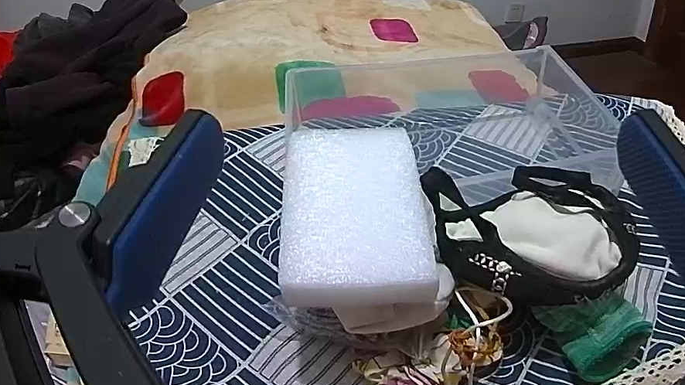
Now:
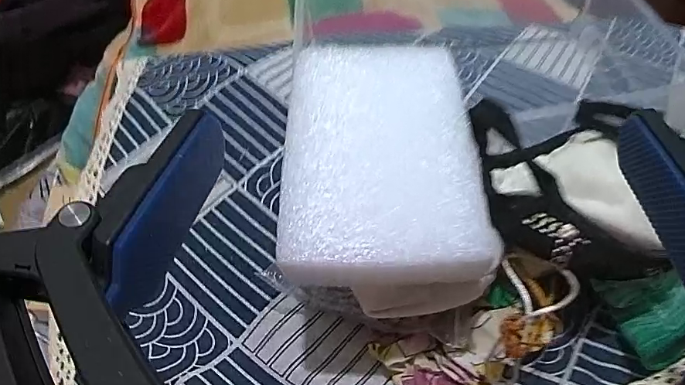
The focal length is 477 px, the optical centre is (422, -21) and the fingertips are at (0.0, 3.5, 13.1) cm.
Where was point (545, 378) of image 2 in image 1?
out of view
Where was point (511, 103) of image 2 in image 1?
[468, 170]
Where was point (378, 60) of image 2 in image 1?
[352, 140]
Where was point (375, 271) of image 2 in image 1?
[351, 293]
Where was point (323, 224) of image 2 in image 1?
[312, 258]
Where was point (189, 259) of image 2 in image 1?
[203, 299]
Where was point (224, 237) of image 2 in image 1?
[232, 282]
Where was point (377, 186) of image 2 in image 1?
[352, 232]
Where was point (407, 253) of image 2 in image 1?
[373, 278]
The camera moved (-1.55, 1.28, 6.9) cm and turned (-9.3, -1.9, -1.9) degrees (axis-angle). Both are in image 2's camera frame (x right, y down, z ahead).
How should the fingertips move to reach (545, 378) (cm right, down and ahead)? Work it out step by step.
Same point in image 1: out of view, so can't triangulate
Depth by eye ≈ 16.4 cm
Right of the camera ≈ 5.9 cm
Down from the camera ≈ 19.3 cm
Offset = (right, down, depth) - fingertips = (5.9, 19.3, 16.4) - (0.0, 3.5, 13.1) = (5.9, 15.8, 3.3) cm
Between the fingers? no
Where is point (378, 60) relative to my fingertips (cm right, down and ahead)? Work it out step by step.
Same point in image 1: (352, 140)
Lens distortion: too large to triangulate
Depth by eye ≈ 22.2 cm
Right of the camera = (x - centre x) · depth / focal length = (378 - 422) · 22.2 / 477 = -2.0 cm
Down from the camera = (y - centre y) · depth / focal length = (60 - (-21)) · 22.2 / 477 = 3.8 cm
Offset = (right, down, depth) - fingertips = (-2.0, 3.8, 22.2) - (0.0, 3.5, 13.1) = (-2.0, 0.3, 9.1) cm
Between the fingers? no
